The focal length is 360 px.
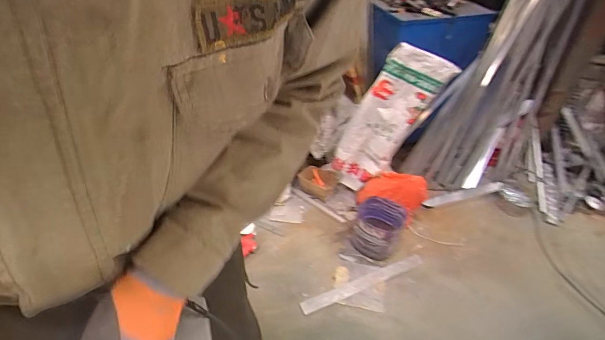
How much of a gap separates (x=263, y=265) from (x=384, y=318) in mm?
507

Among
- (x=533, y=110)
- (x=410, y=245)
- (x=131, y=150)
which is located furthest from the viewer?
(x=533, y=110)

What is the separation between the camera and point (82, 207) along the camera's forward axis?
221 millimetres

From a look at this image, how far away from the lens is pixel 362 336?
126.4cm

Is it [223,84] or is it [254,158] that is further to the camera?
[254,158]

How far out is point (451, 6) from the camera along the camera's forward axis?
1.55 m

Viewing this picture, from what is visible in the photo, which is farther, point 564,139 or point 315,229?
point 564,139

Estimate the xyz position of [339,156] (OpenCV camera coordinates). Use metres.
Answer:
(0.166, -0.061, 1.597)

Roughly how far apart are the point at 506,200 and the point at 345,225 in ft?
2.45

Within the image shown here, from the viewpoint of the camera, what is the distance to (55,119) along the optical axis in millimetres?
180

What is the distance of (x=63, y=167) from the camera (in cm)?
19.8

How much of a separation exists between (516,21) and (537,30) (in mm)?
138

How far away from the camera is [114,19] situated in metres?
0.16

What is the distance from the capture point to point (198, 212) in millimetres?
308

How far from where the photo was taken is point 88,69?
6.69 inches

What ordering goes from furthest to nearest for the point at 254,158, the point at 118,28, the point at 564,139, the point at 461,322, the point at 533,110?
the point at 564,139, the point at 533,110, the point at 461,322, the point at 254,158, the point at 118,28

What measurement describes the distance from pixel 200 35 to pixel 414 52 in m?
1.32

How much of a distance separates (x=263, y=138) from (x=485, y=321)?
1412 millimetres

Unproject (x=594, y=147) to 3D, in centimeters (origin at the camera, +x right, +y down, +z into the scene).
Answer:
(145.6, -11.3, 177.0)

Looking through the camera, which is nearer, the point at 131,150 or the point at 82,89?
the point at 82,89

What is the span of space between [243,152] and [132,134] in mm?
134

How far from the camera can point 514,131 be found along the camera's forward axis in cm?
175.0

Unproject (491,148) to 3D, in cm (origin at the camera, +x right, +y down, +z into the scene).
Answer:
(95.1, -10.9, 179.3)
